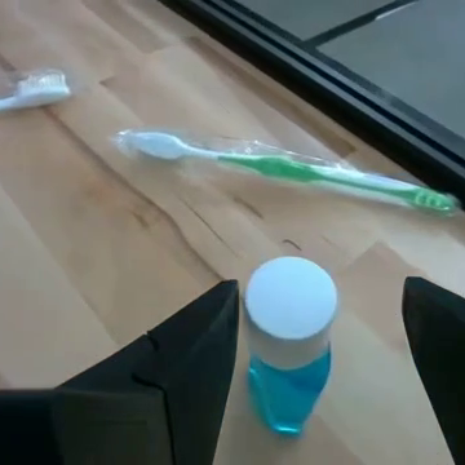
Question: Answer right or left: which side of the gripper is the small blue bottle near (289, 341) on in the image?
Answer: left

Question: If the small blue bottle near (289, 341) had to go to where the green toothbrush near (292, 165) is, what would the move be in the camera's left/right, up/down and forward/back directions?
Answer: right 0.1 inches, then up 2.4 inches, then forward 5.5 inches

